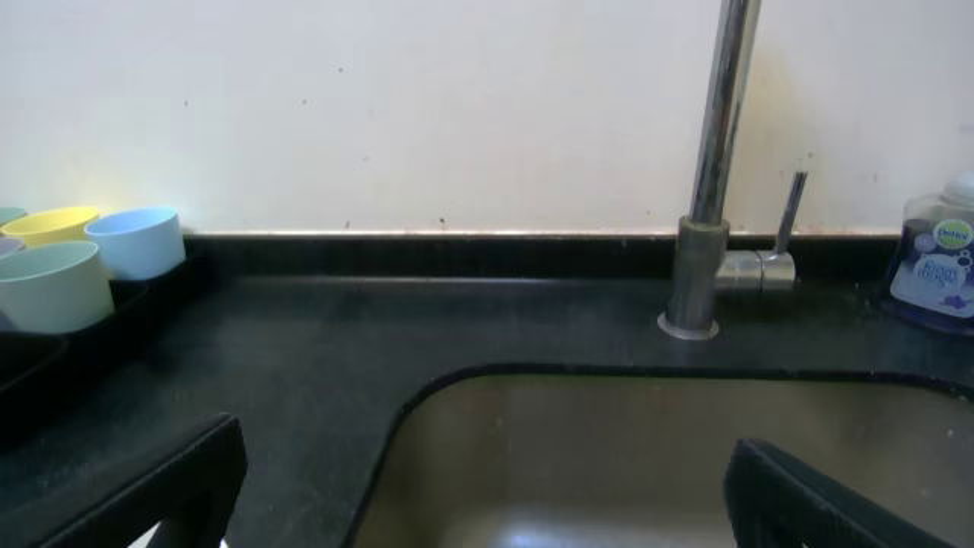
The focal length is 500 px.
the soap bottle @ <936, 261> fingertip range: 418 millimeters
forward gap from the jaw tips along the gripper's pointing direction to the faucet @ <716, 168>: 267 millimeters
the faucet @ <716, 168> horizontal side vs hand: right
